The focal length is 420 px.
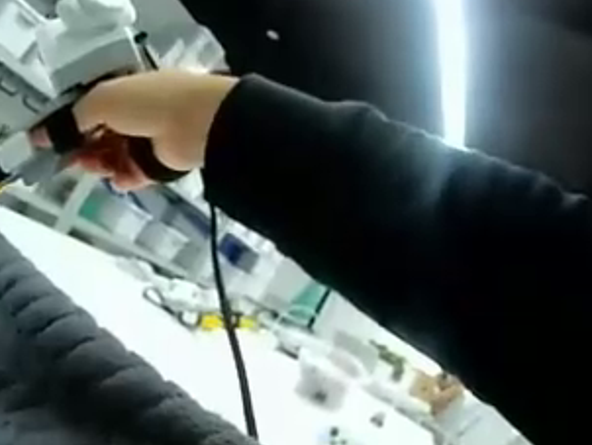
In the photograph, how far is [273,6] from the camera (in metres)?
2.832

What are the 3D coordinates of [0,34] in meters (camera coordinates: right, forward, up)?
(-1.324, 1.433, 0.943)

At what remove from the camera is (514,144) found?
2.966 m

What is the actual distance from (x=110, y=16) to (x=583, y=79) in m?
2.695

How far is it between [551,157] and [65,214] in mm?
3464

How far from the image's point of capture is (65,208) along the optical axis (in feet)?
7.254

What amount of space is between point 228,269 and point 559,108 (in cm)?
332.3

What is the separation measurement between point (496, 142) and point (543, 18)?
1351 millimetres

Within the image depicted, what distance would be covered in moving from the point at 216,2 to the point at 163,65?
3.264 ft

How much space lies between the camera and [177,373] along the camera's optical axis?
1.751ft

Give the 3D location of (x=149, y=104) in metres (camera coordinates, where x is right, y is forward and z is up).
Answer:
(-0.088, 0.240, 0.075)

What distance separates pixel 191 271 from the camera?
11.902 ft

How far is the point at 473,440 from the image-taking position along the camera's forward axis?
3635 mm

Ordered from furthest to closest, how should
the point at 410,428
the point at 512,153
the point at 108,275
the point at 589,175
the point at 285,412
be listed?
the point at 512,153 > the point at 589,175 > the point at 410,428 > the point at 108,275 > the point at 285,412

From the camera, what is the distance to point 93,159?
29.1cm

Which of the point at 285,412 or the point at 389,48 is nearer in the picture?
the point at 285,412

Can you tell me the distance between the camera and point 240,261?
4247 mm

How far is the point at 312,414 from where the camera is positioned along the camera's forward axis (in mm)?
740

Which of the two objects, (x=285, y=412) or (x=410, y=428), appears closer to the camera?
(x=285, y=412)

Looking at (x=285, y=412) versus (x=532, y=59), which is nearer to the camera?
(x=285, y=412)

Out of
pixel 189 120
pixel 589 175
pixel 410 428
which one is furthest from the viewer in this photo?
pixel 589 175

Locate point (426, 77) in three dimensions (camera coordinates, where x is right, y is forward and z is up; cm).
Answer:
(97.0, 285.8, 109.2)

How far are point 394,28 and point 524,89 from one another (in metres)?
0.954
